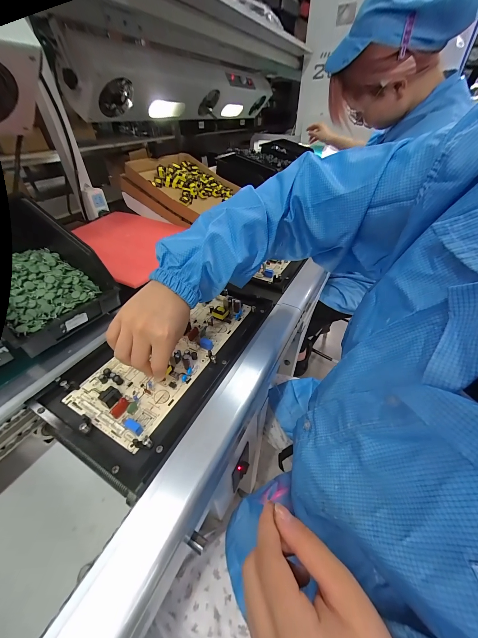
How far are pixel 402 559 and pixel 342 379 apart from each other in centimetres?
12.9

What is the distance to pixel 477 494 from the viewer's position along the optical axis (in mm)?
132

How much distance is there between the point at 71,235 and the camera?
1.208ft

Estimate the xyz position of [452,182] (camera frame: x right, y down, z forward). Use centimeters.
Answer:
(17.4, -11.1, 19.2)

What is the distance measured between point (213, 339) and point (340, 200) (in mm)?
255

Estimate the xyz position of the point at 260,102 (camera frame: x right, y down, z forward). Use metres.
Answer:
(0.112, -1.135, 1.236)

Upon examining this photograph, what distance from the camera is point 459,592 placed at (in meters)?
0.125

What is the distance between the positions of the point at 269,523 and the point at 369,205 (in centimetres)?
30.9

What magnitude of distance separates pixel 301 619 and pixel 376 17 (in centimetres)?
87.4

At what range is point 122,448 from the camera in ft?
0.853

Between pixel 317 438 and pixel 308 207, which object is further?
pixel 308 207

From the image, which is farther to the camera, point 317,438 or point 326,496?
point 317,438

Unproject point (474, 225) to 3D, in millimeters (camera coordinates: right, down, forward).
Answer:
(172, -68, 172)

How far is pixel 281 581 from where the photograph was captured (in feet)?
0.478

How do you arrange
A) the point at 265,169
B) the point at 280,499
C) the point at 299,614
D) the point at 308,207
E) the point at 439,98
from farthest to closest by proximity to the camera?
the point at 265,169 → the point at 439,98 → the point at 280,499 → the point at 308,207 → the point at 299,614

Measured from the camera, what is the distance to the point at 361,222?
268mm

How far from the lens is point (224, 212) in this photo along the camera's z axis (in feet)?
0.921

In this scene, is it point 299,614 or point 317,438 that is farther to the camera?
point 317,438

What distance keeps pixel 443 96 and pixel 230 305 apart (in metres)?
0.702

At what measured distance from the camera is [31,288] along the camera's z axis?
0.374 meters

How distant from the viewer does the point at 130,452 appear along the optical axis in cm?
25.6

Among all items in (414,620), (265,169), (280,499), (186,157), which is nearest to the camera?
(414,620)

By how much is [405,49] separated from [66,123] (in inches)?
30.91
